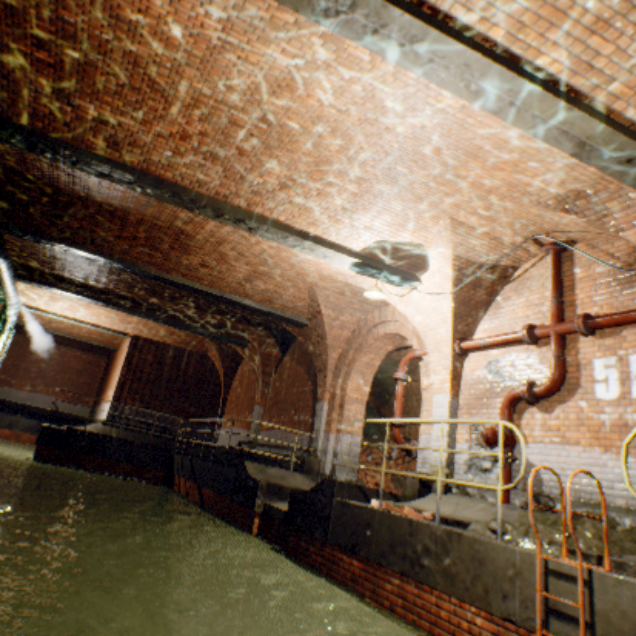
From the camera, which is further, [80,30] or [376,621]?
[376,621]

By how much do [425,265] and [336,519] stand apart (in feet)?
16.2

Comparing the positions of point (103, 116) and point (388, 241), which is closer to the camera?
point (103, 116)

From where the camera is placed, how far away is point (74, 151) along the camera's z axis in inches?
294

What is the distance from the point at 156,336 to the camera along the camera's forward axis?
21783 mm

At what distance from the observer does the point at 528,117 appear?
5500mm

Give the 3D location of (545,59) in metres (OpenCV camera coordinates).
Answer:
(2.25, -2.60, 4.93)

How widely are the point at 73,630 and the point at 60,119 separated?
14.4 metres

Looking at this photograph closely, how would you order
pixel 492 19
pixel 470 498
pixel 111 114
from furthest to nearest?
pixel 470 498 > pixel 111 114 > pixel 492 19

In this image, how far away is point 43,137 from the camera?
7252mm

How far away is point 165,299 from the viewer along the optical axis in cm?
1643

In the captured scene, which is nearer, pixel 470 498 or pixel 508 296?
pixel 470 498

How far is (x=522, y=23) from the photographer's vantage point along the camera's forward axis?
4.61m

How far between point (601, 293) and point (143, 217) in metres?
8.82

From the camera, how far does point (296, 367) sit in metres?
17.4

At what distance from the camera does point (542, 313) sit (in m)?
9.15

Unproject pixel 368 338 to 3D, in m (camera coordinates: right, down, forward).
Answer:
(1.31, 0.46, 13.91)

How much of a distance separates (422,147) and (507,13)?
7.92 ft

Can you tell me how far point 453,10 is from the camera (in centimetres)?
448

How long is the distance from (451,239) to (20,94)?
755 centimetres

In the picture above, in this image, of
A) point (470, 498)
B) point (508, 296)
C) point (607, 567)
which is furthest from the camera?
point (508, 296)

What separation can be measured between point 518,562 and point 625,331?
3.95 m

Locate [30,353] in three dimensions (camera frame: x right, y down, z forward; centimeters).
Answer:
(-1725, 207, 2808)
